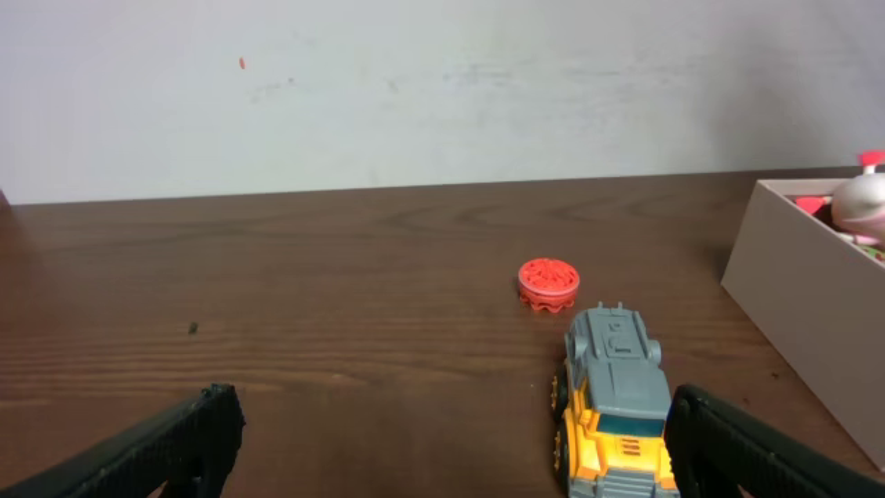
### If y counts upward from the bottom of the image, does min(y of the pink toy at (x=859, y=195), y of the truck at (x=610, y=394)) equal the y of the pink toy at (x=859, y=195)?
no

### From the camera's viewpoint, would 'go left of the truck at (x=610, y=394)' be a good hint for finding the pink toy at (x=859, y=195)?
no

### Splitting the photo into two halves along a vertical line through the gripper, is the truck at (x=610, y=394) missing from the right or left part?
left

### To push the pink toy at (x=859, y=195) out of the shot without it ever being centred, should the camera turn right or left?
left

